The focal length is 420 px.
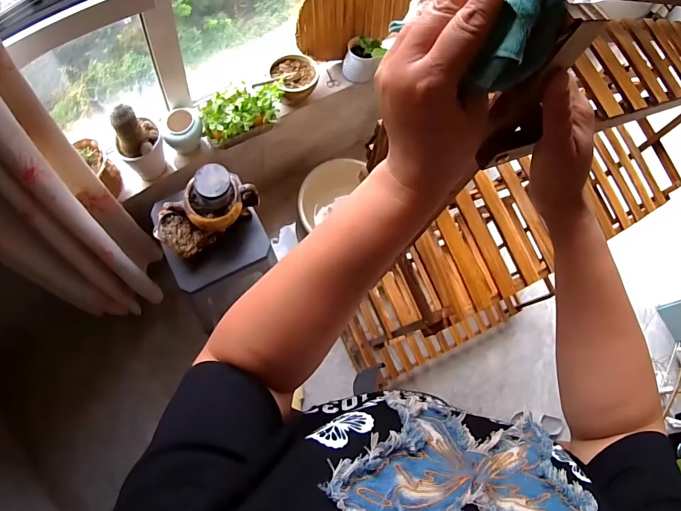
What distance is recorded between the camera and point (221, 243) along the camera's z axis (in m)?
1.065

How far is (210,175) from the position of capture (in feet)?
2.942

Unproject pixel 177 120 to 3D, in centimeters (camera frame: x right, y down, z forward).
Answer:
(-46.4, -36.1, 106.7)

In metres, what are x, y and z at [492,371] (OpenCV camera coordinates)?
(0.573, 0.459, 1.509)

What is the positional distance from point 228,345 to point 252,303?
0.042 metres

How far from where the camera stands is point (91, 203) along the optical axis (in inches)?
37.60

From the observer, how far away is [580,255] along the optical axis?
0.288m

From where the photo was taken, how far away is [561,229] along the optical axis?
0.293 meters

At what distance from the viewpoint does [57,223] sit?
31.75 inches

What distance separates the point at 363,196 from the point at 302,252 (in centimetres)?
6.2

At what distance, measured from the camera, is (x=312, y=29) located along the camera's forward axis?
1.101 metres

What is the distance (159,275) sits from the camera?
1.386 meters

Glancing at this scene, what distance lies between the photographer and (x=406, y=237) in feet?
0.945

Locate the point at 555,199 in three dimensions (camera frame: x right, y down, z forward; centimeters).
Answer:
(16.0, -4.0, 28.2)
